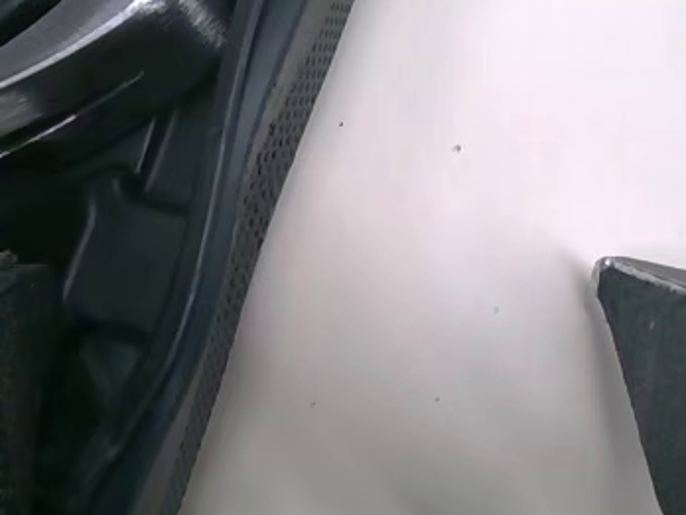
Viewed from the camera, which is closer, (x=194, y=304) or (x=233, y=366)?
(x=194, y=304)

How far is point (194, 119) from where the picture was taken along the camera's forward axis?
0.328 ft

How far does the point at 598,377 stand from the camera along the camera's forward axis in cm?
10.4

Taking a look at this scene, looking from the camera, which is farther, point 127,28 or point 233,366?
point 233,366

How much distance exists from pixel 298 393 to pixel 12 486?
4.3cm

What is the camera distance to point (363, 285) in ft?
0.365

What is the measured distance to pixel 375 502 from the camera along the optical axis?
0.103m

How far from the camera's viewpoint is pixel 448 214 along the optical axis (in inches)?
4.44

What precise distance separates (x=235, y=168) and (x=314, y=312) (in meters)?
0.029

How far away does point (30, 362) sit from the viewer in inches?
3.18

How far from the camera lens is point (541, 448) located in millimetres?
103

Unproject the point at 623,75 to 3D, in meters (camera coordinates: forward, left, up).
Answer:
(0.116, -0.040, 0.026)

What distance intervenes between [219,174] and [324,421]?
0.126 feet

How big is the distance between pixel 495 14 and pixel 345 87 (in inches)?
0.99

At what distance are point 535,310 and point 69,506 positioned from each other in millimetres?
65

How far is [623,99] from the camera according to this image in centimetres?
11.5

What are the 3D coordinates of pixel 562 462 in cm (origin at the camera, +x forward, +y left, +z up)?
(10.2, -2.8, -2.6)

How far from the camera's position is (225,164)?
0.089 meters

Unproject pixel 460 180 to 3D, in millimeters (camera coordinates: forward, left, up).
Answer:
(114, -17, 11)
